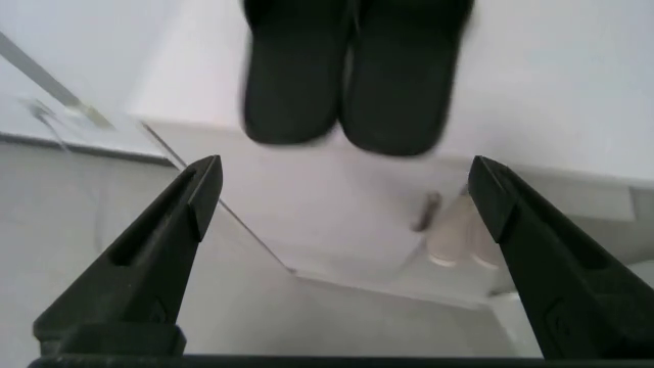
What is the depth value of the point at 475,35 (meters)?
0.303 m
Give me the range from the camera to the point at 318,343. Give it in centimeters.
87.8 cm
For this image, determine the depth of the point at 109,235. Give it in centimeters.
104.2 cm
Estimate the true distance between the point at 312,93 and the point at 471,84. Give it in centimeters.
13.7 cm
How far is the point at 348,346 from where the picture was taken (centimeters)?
86.9 cm
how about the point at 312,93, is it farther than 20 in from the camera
nope
